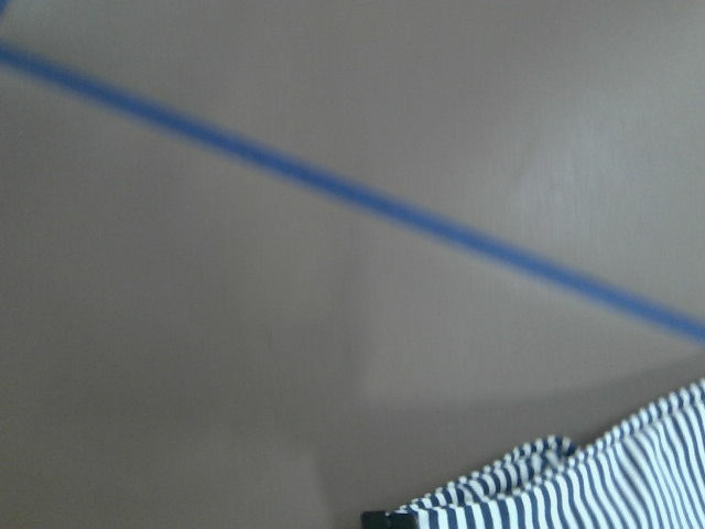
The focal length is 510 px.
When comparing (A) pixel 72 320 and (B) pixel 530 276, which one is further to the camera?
(B) pixel 530 276

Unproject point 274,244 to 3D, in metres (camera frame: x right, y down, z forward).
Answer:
(-0.038, -0.011, 0.248)

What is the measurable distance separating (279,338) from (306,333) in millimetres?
13

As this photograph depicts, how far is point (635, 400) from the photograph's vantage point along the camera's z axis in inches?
10.35

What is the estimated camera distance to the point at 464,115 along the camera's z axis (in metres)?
0.274

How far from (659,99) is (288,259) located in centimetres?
23.2

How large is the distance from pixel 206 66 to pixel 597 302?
0.235 metres

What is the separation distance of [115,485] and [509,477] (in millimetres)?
178

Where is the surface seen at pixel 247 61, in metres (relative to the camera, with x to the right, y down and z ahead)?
(-0.054, -0.105, 0.262)

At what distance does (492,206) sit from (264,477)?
17.3cm

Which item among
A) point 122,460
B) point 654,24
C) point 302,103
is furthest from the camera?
point 654,24

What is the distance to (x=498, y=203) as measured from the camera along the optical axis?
269 mm

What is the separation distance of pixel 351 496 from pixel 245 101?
0.196 metres

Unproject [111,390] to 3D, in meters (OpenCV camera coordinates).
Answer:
(-0.107, 0.055, 0.227)

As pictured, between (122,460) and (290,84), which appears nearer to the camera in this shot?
(122,460)

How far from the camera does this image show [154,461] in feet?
0.733

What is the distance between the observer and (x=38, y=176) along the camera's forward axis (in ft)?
0.784

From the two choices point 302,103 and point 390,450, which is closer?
point 390,450

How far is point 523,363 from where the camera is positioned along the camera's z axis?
10.12 inches

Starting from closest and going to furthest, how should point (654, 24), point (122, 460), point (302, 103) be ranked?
point (122, 460), point (302, 103), point (654, 24)

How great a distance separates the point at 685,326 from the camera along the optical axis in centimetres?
27.5

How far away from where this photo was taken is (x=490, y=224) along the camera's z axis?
0.267m

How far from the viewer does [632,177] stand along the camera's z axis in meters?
0.283
